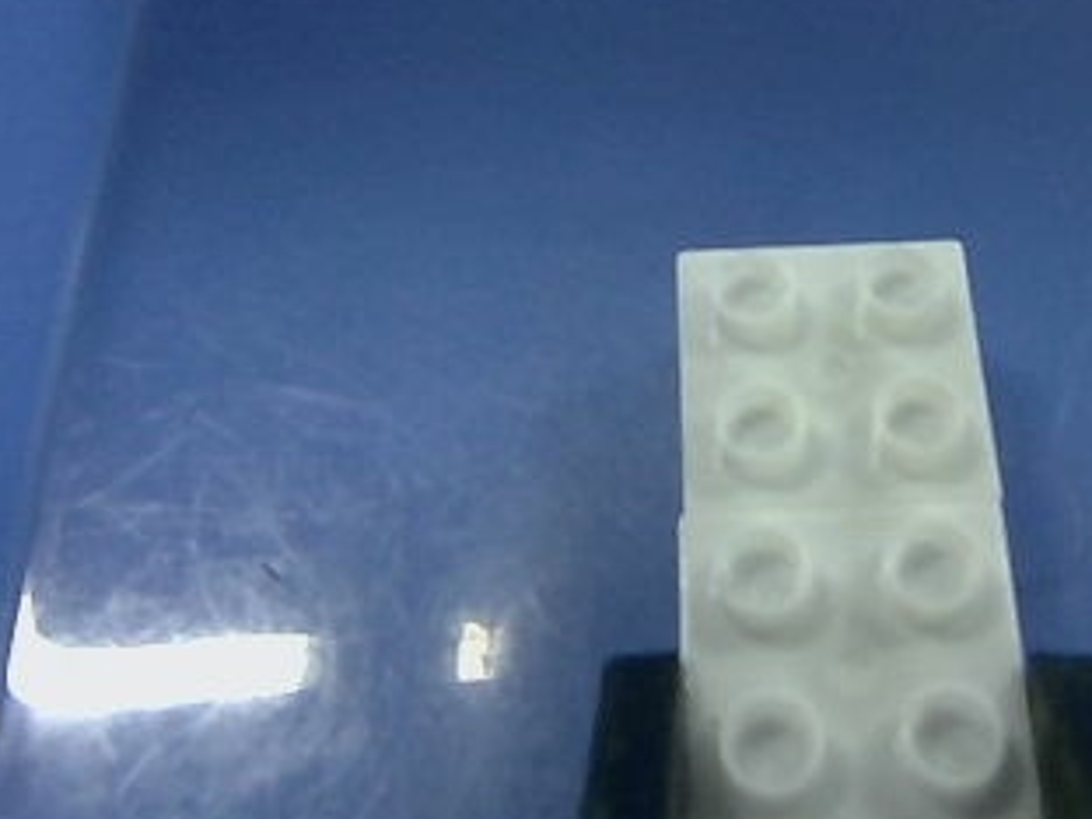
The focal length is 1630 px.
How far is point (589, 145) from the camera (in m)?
0.21
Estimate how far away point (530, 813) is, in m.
0.16
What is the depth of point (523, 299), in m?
0.20
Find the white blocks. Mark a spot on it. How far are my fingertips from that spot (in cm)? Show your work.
Where the fingertips would meet: pixel (854, 757), depth: about 16.0 cm
White blocks: pixel (841, 526), depth: about 16.2 cm
Forward = object depth - fingertip depth = 16.2 - 16.0 = 0.2 cm
Right of the fingertips: about -0.1 cm
Down from the fingertips: about -2.2 cm
Distance = sqrt(forward^2 + right^2 + down^2) = sqrt(0.2^2 + (-0.1)^2 + (-2.2)^2) = 2.2 cm
